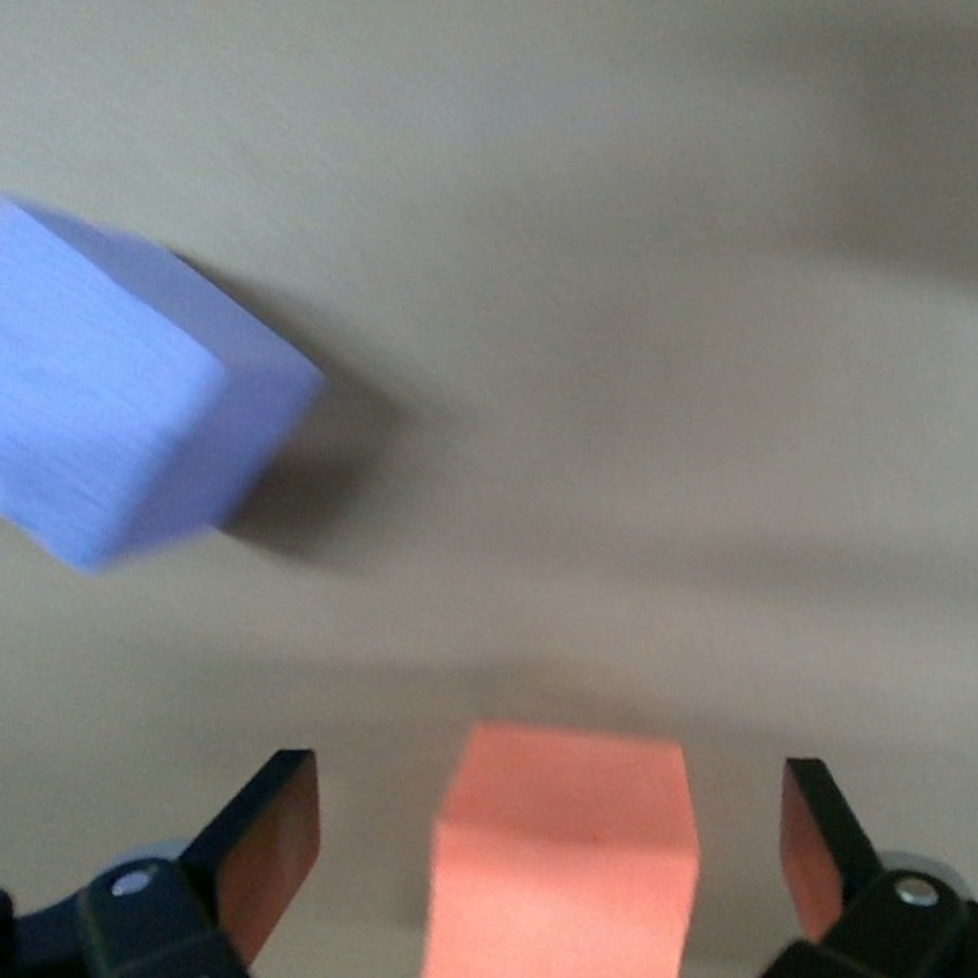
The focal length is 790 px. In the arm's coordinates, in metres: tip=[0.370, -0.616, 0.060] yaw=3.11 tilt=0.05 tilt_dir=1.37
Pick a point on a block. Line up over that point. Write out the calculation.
Block: pixel (565, 844)
Going straight down, the gripper lands at: (568, 674)
Offset right in the picture ≈ 0.001 m
Offset up in the picture ≈ -0.020 m
Picture right, in the arm's axes = (cos(yaw), sin(yaw)) = (cos(3.11), sin(3.11)) = (-1.000, 0.032)
Picture up, in the arm's axes = (-sin(yaw), cos(yaw)) = (-0.032, -1.000)
Move = offset right × picture right + offset up × picture up = 0.001 × (-1.000, 0.032) + (-0.020) × (-0.032, -1.000) = (0.000, 0.020) m
Goal = tip + move = (0.370, -0.616) + (0.000, 0.020) = (0.370, -0.596) m
Distance to move = √(0.000² + 0.020²) = 0.02000 m
Lined up before moving (within 0.02 m)? 0.02000 ≥ 0.02, so no
